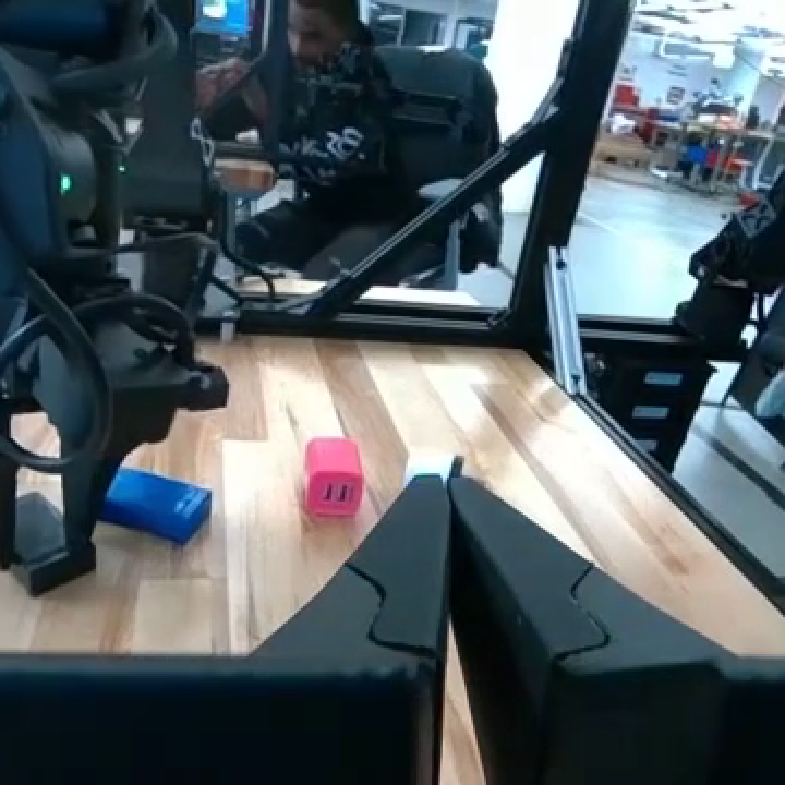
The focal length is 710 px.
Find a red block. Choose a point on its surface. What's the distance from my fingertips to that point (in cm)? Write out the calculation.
Where the fingertips would meet: at (444, 522), depth ≈ 11.0 cm
Red block: at (334, 472), depth ≈ 41.7 cm
Ahead = object depth - fingertip depth = 41.7 - 11.0 = 30.7 cm
Right of the fingertips ≈ -3.6 cm
Down from the fingertips ≈ 2.4 cm
Total distance = √(ahead² + right² + down²) = √(30.7² + (-3.6)² + 2.4²) = 31.0 cm
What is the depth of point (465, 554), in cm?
8.7
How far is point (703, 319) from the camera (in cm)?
79.0
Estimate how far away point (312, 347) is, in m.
0.66
